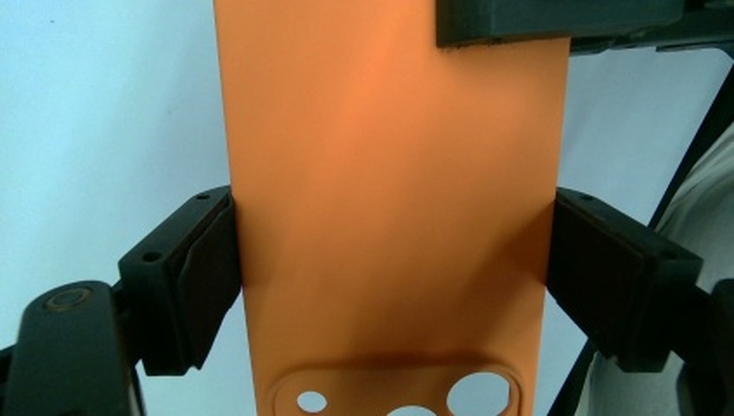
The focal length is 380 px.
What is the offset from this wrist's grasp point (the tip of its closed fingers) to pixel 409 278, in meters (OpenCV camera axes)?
(0.000, 0.014, -0.025)

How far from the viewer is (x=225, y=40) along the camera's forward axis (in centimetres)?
7.5

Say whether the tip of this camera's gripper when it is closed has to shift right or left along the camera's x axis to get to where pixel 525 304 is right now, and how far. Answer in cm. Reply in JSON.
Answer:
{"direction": "right", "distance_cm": 2.8}

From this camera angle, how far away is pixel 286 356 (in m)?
0.092

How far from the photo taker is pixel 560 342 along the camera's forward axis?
22.4cm

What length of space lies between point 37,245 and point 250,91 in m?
0.183

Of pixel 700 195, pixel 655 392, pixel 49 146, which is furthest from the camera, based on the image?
pixel 700 195

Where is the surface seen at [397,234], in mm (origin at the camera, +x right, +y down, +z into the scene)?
(7, 6, 84)

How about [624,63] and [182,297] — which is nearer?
[182,297]

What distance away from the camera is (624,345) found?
0.068 meters

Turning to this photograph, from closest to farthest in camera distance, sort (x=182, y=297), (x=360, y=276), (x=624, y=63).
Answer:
(x=182, y=297) → (x=360, y=276) → (x=624, y=63)

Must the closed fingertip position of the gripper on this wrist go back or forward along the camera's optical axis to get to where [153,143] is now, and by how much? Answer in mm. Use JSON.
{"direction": "forward", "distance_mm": 73}

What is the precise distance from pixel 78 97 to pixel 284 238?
16.4 cm

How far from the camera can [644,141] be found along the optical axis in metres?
0.210

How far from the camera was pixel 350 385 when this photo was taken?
94 mm

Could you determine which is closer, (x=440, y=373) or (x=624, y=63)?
(x=440, y=373)

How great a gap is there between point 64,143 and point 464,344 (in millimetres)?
203

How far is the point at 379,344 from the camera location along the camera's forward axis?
0.091m

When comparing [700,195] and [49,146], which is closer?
[49,146]

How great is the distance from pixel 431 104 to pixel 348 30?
0.022m

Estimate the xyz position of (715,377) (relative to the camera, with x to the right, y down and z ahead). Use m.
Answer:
(0.053, 0.025, 0.057)

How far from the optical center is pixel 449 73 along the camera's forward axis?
0.255ft

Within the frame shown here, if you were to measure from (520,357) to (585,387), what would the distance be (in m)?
0.235

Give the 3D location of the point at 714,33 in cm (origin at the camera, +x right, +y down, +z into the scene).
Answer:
(8.3, -4.2, 8.9)

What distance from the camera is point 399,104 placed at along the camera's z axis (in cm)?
7.8

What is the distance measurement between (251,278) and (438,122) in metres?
0.055

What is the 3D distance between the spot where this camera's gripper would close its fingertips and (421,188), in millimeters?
30
